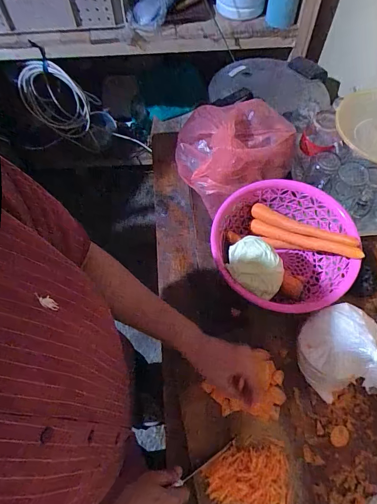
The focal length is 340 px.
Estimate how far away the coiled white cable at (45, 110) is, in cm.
141.2
